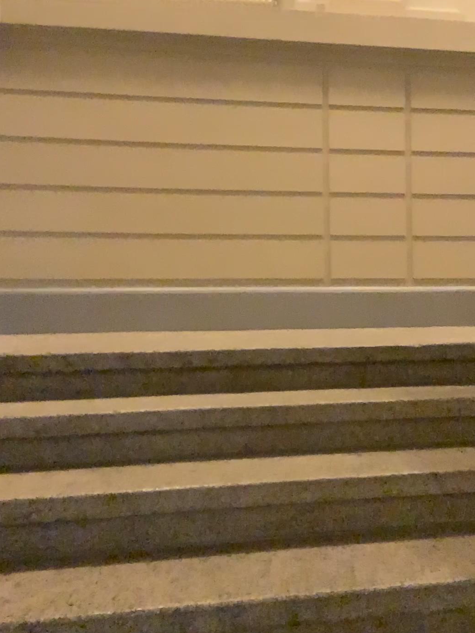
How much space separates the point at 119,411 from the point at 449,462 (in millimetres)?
945

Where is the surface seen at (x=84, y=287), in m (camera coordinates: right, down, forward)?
(-0.97, -0.19, 4.75)

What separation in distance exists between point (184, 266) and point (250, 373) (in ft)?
8.25

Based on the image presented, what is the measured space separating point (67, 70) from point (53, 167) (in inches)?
25.2

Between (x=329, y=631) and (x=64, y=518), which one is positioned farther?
(x=64, y=518)

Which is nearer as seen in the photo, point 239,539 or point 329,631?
point 329,631

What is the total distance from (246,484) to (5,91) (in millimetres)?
3668

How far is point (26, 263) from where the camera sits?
467 centimetres

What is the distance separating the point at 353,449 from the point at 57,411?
87 centimetres

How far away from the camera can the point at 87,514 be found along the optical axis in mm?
1825

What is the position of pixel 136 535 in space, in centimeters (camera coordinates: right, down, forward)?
(-25, 54, 185)

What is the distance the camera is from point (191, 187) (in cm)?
491

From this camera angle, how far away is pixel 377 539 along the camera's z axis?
6.23 ft

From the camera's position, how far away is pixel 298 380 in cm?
246

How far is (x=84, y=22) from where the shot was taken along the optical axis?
4.76 metres

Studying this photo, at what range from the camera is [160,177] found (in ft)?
16.0

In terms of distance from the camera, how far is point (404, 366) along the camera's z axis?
262 centimetres

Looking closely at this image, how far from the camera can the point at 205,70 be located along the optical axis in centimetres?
495

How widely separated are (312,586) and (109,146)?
3.76 m

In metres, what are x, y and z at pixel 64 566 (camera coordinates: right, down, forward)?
(-0.41, 0.59, 1.79)
